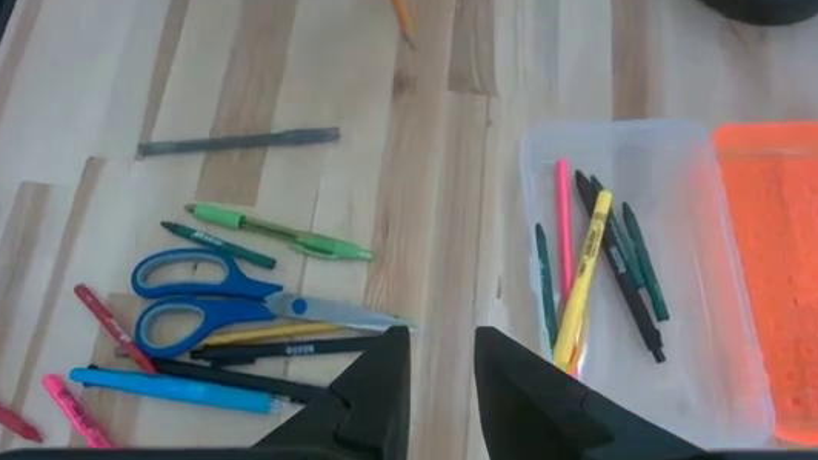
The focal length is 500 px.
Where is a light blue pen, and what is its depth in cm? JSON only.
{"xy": [159, 386], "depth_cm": 31.7}
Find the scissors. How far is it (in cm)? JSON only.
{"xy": [234, 300], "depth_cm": 33.7}
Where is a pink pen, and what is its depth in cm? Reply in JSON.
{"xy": [53, 382], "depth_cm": 32.4}
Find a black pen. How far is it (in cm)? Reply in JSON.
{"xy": [586, 190], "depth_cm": 36.4}
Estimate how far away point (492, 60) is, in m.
0.402
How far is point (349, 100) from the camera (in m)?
0.390
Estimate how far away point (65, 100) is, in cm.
38.6
